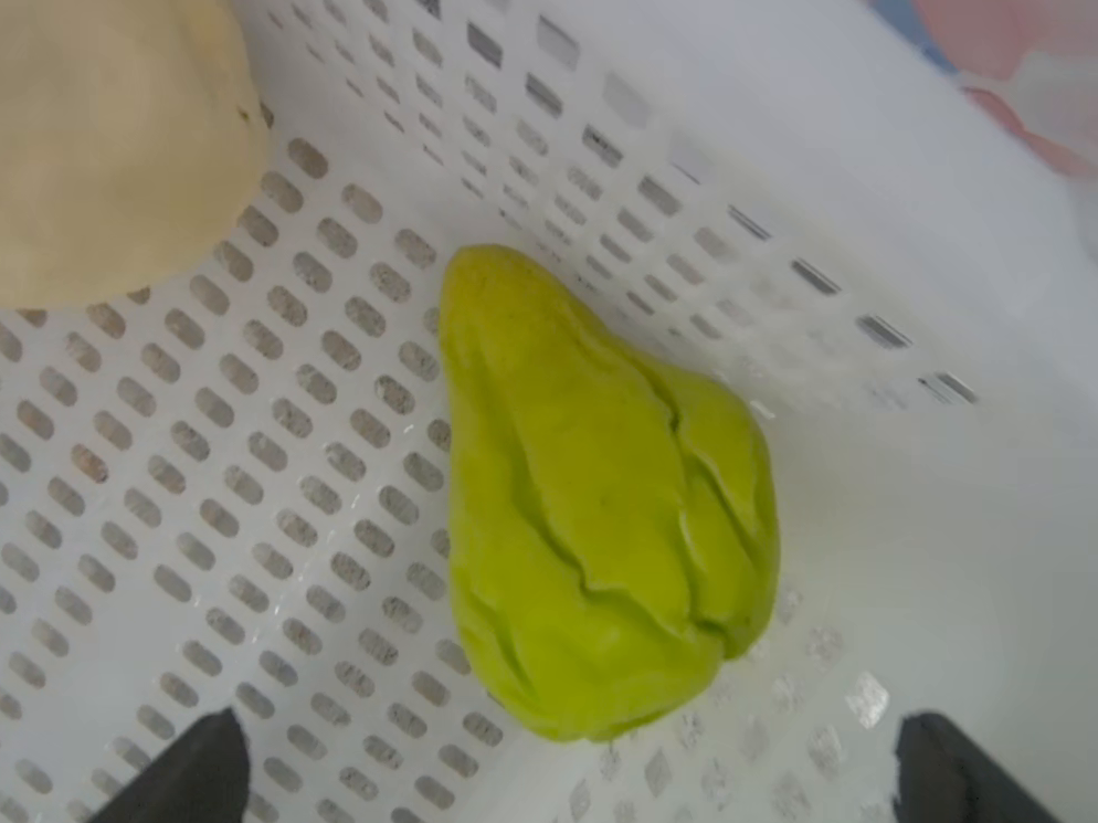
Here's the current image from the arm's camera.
Does nudging the cream-yellow pear at column 17, row 83 toward the left edge of the picture mean closing in on the green pear at column 602, row 497 sideways?
[a] no
[b] yes
[a] no
When the green pear at column 602, row 497 and the cream-yellow pear at column 17, row 83 are slid together sideways, which edge of the cream-yellow pear at column 17, row 83 makes contact, right or left?
[a] right
[b] left
[a] right
